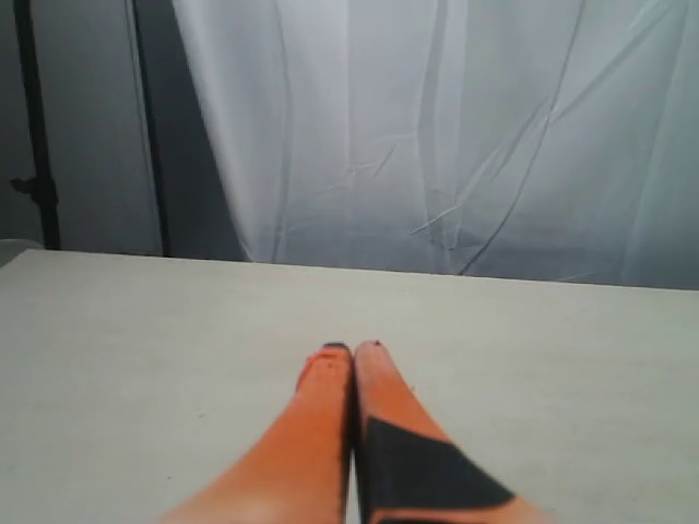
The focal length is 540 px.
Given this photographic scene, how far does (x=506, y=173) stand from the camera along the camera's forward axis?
748 mm

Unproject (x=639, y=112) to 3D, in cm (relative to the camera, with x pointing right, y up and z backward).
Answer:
(37.8, 16.2, -70.5)

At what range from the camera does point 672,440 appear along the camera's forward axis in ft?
1.52

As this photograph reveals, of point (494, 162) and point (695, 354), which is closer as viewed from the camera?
point (695, 354)

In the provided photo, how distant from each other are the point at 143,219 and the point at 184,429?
0.71 metres

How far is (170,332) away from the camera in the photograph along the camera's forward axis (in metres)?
0.56

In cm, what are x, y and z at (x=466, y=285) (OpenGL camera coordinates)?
(15.4, -6.1, -69.3)

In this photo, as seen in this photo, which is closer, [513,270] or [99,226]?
[513,270]

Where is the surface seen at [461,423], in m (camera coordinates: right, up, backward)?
(0.098, -0.160, -0.467)

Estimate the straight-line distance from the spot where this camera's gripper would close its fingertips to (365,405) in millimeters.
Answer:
29

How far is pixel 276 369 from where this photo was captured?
20.33 inches

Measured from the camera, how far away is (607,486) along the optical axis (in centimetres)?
41.4

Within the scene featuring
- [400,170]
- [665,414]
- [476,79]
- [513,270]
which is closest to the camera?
[665,414]

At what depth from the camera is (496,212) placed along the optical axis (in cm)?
77.3

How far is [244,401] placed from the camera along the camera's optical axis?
1.558 feet

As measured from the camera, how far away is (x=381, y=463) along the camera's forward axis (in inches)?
2.86

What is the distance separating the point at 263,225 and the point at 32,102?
33.6 cm

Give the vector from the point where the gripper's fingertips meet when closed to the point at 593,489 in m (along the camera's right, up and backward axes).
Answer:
(0.184, -0.159, -0.292)

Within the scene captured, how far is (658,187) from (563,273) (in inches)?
6.80

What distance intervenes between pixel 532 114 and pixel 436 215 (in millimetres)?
187

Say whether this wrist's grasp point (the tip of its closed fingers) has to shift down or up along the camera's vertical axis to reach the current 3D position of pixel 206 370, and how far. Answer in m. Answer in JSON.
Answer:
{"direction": "down", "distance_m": 0.094}

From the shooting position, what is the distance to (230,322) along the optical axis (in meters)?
0.58

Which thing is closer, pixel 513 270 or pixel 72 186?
pixel 513 270

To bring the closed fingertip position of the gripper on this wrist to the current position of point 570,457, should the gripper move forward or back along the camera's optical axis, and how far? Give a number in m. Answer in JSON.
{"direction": "forward", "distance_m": 0.319}

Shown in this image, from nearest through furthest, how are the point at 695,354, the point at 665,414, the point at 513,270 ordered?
the point at 665,414 < the point at 695,354 < the point at 513,270

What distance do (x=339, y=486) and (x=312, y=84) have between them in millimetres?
684

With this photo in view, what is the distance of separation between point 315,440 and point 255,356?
47.2 cm
